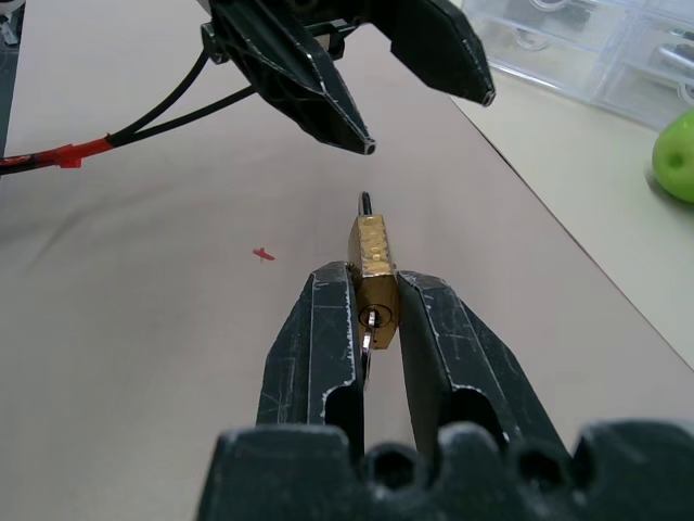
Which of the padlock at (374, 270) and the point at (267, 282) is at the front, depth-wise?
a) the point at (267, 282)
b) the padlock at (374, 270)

b

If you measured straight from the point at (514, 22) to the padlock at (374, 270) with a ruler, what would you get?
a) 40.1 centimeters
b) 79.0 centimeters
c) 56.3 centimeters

a

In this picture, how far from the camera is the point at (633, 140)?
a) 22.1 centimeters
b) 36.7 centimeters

b

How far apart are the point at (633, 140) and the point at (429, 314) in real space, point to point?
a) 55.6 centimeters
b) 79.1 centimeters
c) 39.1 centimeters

c

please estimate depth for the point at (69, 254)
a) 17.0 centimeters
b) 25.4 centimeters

b

